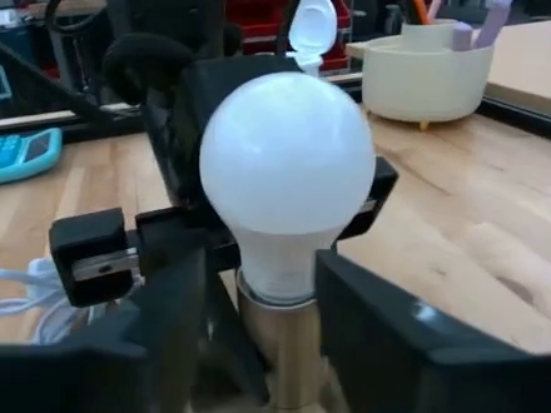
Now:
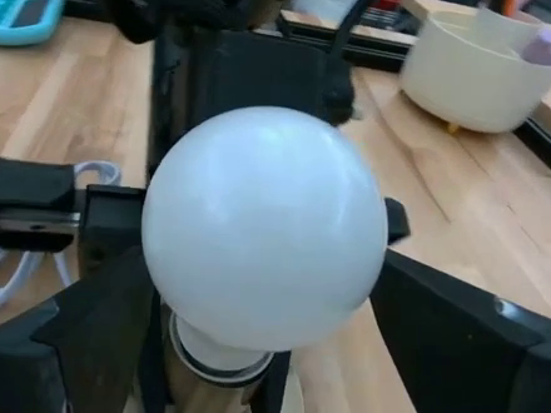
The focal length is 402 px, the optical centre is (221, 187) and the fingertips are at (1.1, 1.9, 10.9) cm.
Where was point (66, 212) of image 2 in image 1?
[123, 249]
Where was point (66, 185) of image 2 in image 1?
[120, 222]
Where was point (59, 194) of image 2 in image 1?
[117, 227]
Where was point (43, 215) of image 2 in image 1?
[106, 257]
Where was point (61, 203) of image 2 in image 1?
[119, 237]
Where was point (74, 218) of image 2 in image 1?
[130, 252]
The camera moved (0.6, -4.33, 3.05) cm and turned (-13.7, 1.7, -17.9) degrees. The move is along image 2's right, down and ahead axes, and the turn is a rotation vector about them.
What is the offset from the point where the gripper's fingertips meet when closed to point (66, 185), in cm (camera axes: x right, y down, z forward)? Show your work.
Match in image 1: (120, 222)
Lens distortion: small
With the camera's turn undone = (120, 222) rotated by (13.7, -1.7, 17.9) degrees = (115, 91)
Disparity in y = 91 - 185 = -94 px
Pixels from centre = 91 - 187 = -96 px
Depth = (focal length * move down - pixels from centre * move ahead) / disparity = (402 * (-4.33) - (-96) * 3.05) / (-94) = (-1740.66 - (-292.8)) / (-94) = -1447.86 / (-94) = 15.4 cm
Right of the camera = (x - centre x) * depth / focal length = (66 - 221) * 15.4 / 402 = -5.9 cm
Down from the camera = (y - centre y) * depth / focal length = (185 - 187) * 15.4 / 402 = -0.1 cm
Offset = (right, down, depth) - fingertips = (-5.9, -0.1, 15.4) - (1.1, 1.9, 10.9) = (-7.0, -2.0, 4.5) cm
Between the fingers? no
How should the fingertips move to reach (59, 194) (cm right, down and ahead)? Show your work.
Match in image 1: (117, 227)
Lens distortion: small
With the camera's turn undone = (117, 227) rotated by (13.7, -1.7, 17.9) degrees = (110, 95)
Disparity in y = 95 - 194 = -99 px
Pixels from centre = 95 - 187 = -92 px
Depth = (focal length * move down - pixels from centre * move ahead) / disparity = (402 * (-4.33) - (-92) * 3.05) / (-99) = (-1740.66 - (-280.6)) / (-99) = -1460.06 / (-99) = 14.7 cm
Right of the camera = (x - centre x) * depth / focal length = (59 - 221) * 14.7 / 402 = -5.9 cm
Down from the camera = (y - centre y) * depth / focal length = (194 - 187) * 14.7 / 402 = 0.3 cm
Offset = (right, down, depth) - fingertips = (-5.9, 0.3, 14.7) - (1.1, 1.9, 10.9) = (-7.0, -1.6, 3.8) cm
Between the fingers? no
